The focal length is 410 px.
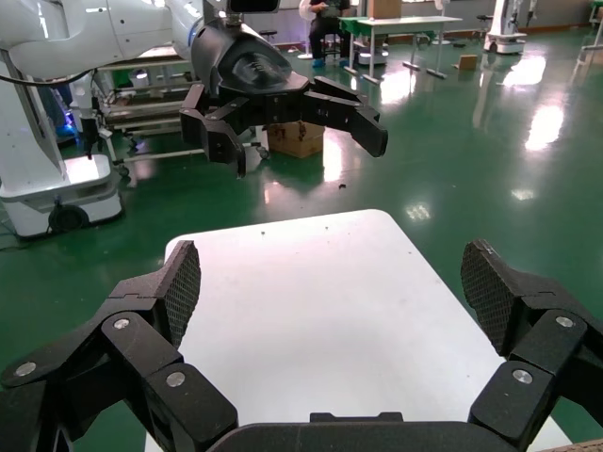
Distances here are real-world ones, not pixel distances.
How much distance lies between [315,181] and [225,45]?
2.328 m

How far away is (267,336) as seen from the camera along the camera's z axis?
0.722m

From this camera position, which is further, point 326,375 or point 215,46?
point 326,375

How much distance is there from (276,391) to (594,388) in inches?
23.05

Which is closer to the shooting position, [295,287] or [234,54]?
[234,54]

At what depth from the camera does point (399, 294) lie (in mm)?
805

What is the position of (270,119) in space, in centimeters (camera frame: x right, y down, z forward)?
(-2.7, -9.4, 36.2)

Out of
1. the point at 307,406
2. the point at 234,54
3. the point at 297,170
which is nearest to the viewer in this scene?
the point at 234,54

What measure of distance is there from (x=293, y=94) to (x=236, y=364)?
0.477 m

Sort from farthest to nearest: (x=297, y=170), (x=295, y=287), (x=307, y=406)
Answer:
(x=297, y=170) → (x=295, y=287) → (x=307, y=406)

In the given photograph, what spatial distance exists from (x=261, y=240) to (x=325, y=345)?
0.348m

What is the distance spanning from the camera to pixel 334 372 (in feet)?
2.147

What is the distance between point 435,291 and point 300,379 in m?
0.334

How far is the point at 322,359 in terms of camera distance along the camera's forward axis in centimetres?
67.6

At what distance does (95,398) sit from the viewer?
9.5 cm

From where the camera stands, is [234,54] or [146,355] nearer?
[146,355]

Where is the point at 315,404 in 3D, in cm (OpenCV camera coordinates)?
(2.1, 26.6, 60.7)

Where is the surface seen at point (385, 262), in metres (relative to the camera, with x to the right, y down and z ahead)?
(0.184, 0.079, 0.894)

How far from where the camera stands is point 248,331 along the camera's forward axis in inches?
28.78

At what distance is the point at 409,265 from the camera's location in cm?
88.3

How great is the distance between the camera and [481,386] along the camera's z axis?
62.4 cm

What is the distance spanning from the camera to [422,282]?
32.73 inches

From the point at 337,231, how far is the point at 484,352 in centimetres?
43.4
